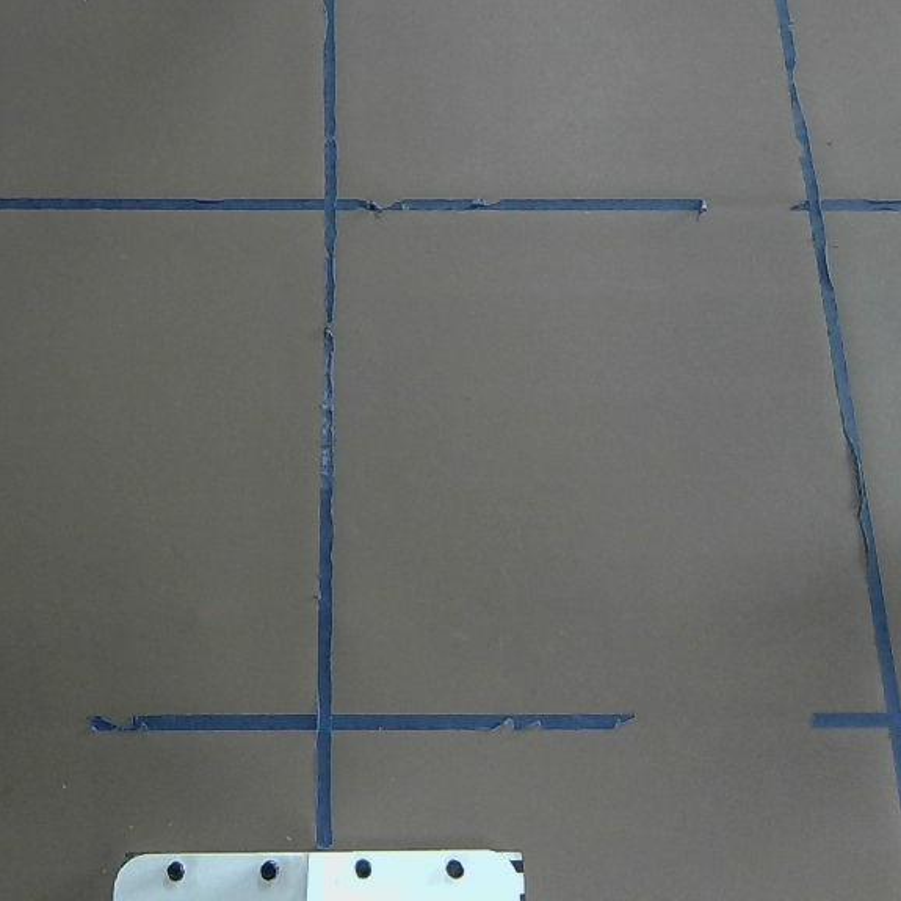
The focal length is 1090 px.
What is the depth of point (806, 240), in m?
0.890
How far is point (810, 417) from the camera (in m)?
0.835
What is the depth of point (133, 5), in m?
0.971
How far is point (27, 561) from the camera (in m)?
0.794
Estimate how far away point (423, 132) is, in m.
0.923
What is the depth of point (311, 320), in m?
0.862
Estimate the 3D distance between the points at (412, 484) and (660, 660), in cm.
21.5
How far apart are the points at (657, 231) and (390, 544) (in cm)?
33.9
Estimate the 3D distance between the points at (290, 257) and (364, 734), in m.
0.369
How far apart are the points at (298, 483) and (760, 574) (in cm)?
34.6
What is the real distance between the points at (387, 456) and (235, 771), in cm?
24.6
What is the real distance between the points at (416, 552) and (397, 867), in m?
0.208
